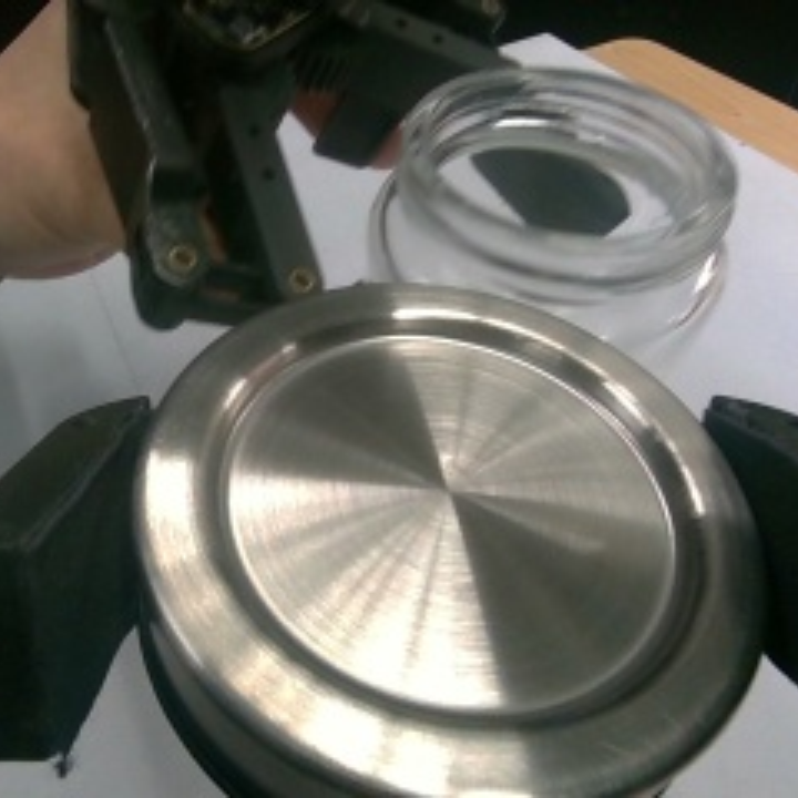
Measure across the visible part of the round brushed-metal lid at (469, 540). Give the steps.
True size: about 6.7 cm
Opposite edges: (137, 540), (756, 540)
Size in pixels = 756 - 137 = 619 px
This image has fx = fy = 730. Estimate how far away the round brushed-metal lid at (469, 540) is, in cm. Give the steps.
Depth = focal length * true size / size in pixels = 730 * 6.7 / 619 = 7.9 cm
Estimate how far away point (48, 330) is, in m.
0.361
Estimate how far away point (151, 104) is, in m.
0.130
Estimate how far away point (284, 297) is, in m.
0.135
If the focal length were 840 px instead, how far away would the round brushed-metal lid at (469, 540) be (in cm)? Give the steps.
Depth = focal length * true size / size in pixels = 840 * 6.7 / 619 = 9.1 cm
